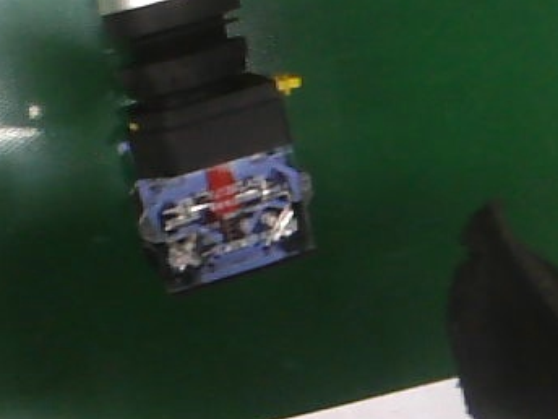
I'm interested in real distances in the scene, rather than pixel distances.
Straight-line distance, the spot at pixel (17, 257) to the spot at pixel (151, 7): 6.8 cm.
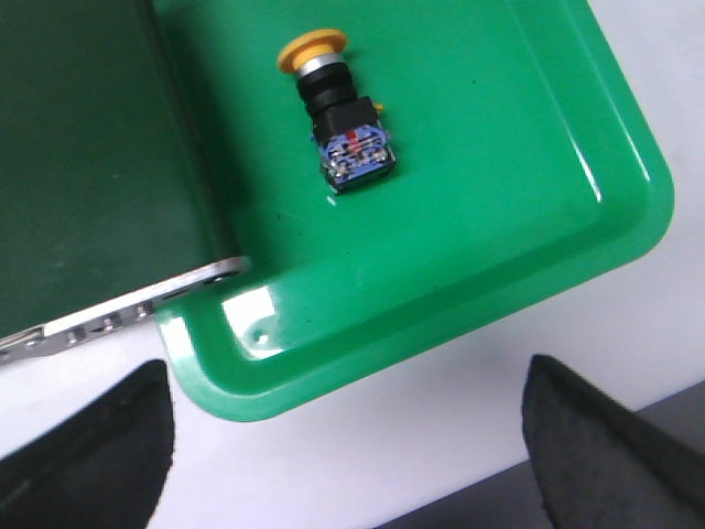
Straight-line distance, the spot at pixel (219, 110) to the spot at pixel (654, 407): 28.1 cm.
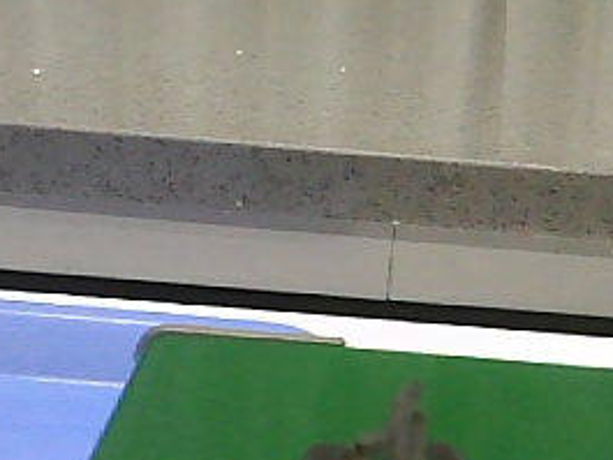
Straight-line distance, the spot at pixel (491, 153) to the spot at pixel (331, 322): 12.7 cm.
